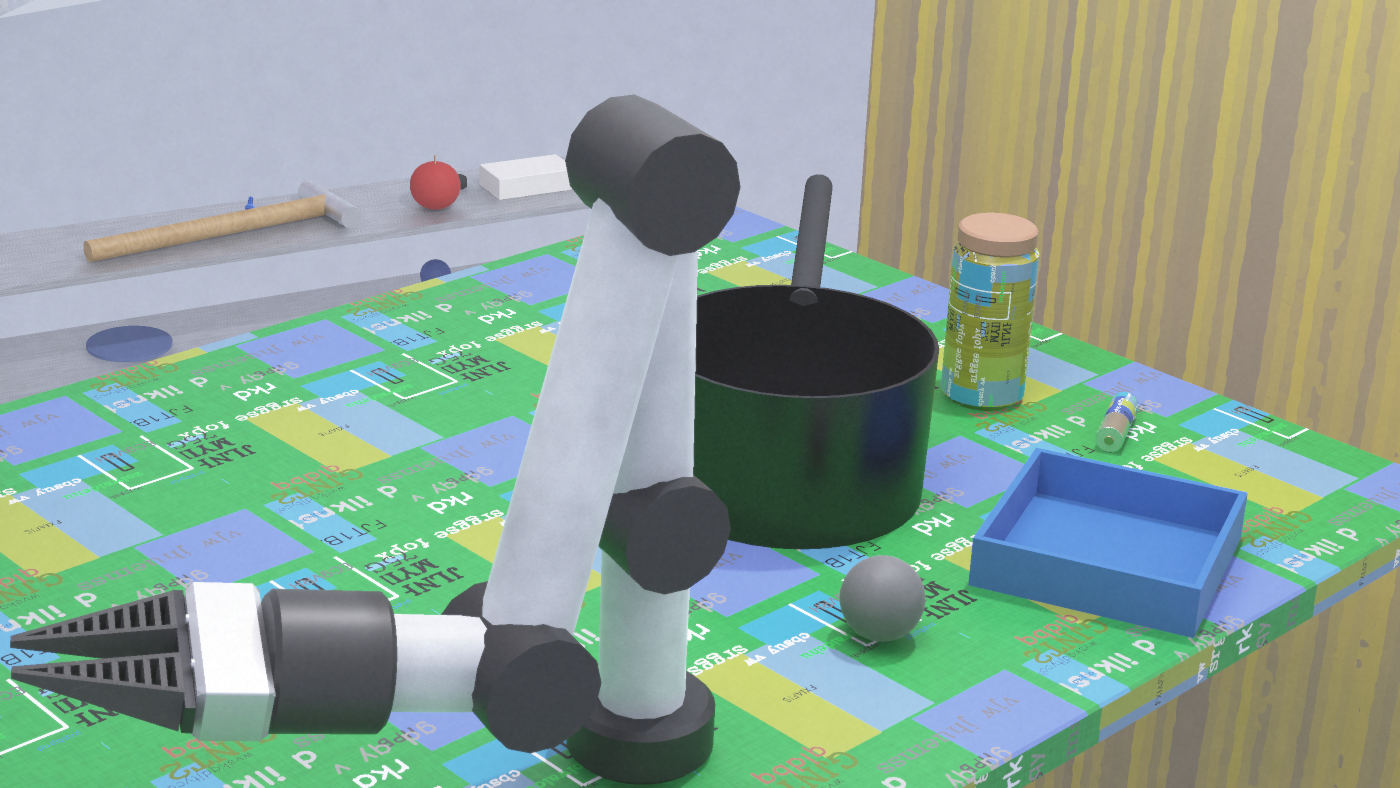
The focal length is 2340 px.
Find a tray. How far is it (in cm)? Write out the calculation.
Pixel: (1109, 541)
Opposite edges: (991, 511), (1226, 566)
Span in the image = sqrt((1226 - 991)^2 + (566 - 511)^2) = 241 px
True span: about 15.9 cm
Depth = focal length * true span / span in the image = 2340 * 15.9 / 241 = 154.4 cm
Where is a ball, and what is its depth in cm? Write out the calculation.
Pixel: (882, 598)
Opposite edges: (852, 568), (912, 628)
Span in the image = sqrt((912 - 852)^2 + (628 - 568)^2) = 85 px
True span: about 5.3 cm
Depth = focal length * true span / span in the image = 2340 * 5.3 / 85 = 145.9 cm
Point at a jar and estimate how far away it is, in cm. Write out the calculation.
Pixel: (990, 311)
Opposite edges: (981, 410), (999, 213)
Span in the image = sqrt((999 - 981)^2 + (410 - 213)^2) = 198 px
True span: about 15.2 cm
Depth = focal length * true span / span in the image = 2340 * 15.2 / 198 = 179.6 cm
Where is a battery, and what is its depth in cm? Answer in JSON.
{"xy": [1116, 422], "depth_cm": 175.4}
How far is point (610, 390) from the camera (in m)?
1.20
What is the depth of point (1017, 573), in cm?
154.0
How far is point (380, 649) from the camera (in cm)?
116.5
